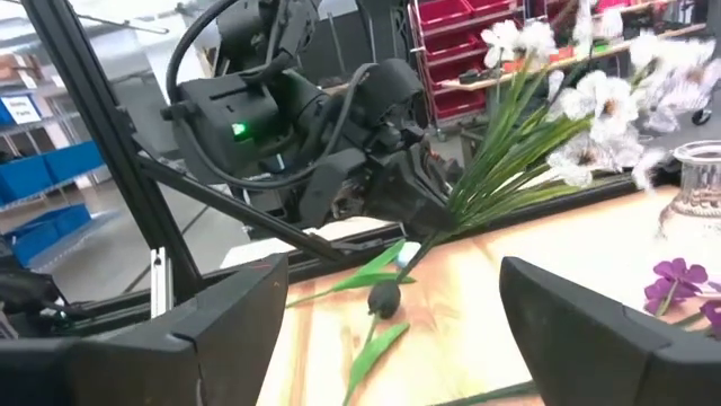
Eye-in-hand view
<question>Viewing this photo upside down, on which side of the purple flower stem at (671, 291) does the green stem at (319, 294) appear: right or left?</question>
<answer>right</answer>
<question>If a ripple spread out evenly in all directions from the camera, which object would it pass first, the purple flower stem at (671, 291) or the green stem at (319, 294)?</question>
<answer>the purple flower stem</answer>
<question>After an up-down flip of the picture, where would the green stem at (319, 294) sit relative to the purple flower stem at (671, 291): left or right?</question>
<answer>left</answer>
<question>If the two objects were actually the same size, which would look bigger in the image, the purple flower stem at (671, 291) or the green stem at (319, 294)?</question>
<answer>the purple flower stem</answer>
